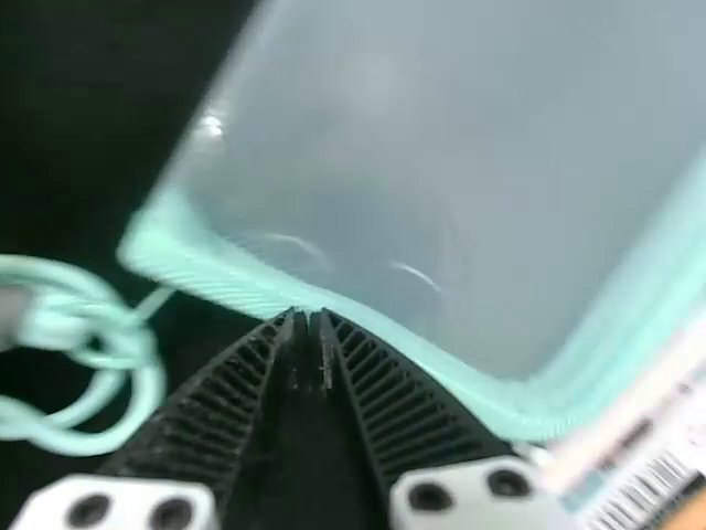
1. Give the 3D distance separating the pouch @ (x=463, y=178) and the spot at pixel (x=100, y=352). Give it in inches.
4.3 inches or so.
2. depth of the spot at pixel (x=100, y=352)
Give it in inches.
The camera is 5.5 inches from the spot at pixel (x=100, y=352).
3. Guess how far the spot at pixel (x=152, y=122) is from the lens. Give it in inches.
About 5.1 inches from the camera.
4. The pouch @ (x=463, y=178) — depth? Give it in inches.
The camera is 5.3 inches from the pouch @ (x=463, y=178).
